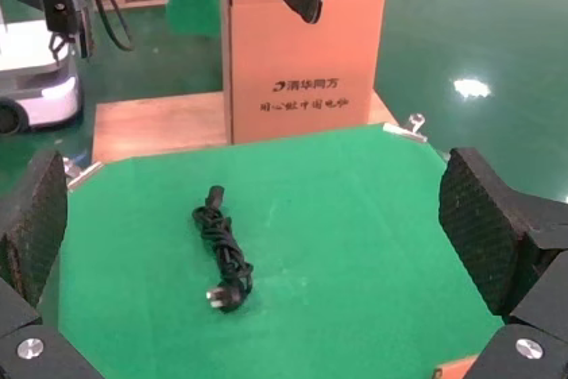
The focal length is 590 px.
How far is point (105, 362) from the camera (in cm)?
64.1
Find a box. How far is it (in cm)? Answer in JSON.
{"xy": [297, 64], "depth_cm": 159.6}
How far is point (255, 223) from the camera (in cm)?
82.2
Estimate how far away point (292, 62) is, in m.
1.59
